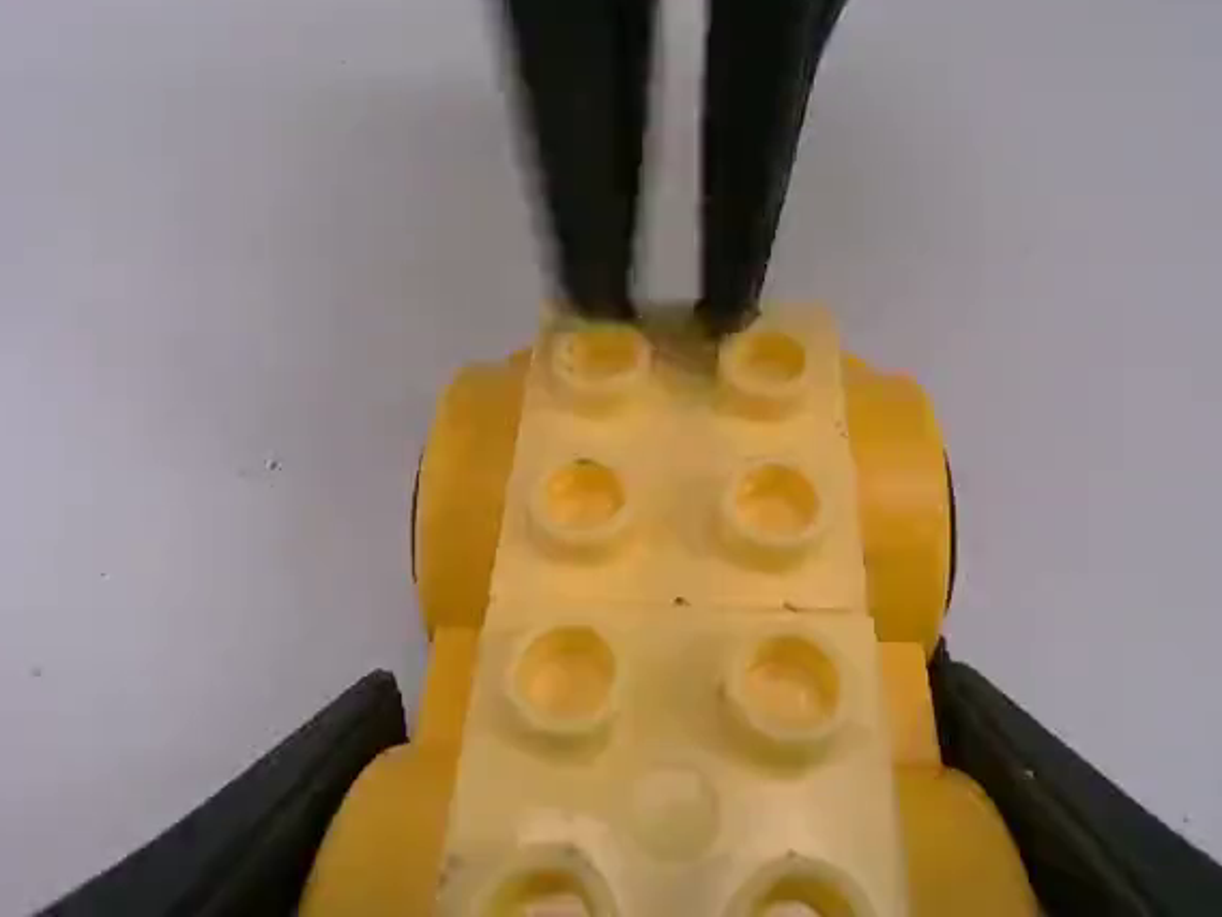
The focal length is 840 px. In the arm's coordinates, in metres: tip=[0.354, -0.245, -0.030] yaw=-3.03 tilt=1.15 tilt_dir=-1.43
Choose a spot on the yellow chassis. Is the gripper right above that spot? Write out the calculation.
Yellow chassis: at (675, 628)
Where the gripper would land: (665, 714)
Error right in the image ≈ 0.003 m
Error up in the image ≈ -0.006 m (as if seen from straight overhead; perspective puts the point's pixel above the landing spot)
Image right, in the arm's axes = (cos(yaw), sin(yaw)) = (cos(-3.03), sin(-3.03)) = (-0.994, -0.111)
Image up, in the arm's axes = (-sin(yaw), cos(yaw)) = (0.111, -0.994)
Move = error right × image right + error up × image up = 0.003 × (-0.994, -0.111) + (-0.006) × (0.111, -0.994) = (-0.004, 0.006) m
Target = tip + move = (0.354, -0.245) + (-0.004, 0.006) = (0.350, -0.239) m
Length of the move = √((-0.004)² + 0.006²) = 0.007 m
Lined up (within 0.02 m)? 0.007 < 0.02, so yes
